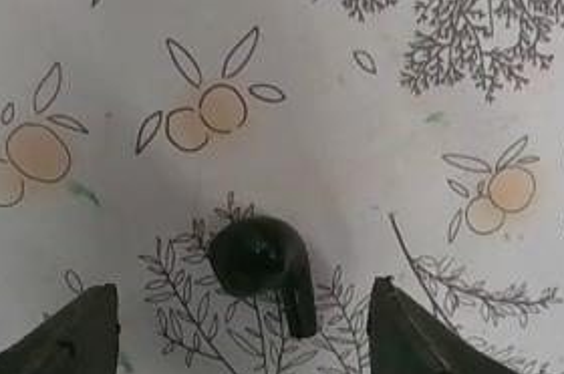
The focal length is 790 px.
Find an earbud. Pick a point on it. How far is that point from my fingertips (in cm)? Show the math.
Where the fingertips would meet: pixel (243, 301), depth ≈ 14.9 cm
Earbud: pixel (256, 252), depth ≈ 15.2 cm
Ahead = object depth - fingertip depth = 15.2 - 14.9 = 0.3 cm
Right of the fingertips ≈ 0.3 cm
Down from the fingertips ≈ -0.9 cm
Total distance = √(ahead² + right² + down²) = √(0.3² + 0.3² + (-0.9)²) = 1.0 cm
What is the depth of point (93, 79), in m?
0.149
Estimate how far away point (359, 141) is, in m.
0.156
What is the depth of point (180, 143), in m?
0.154
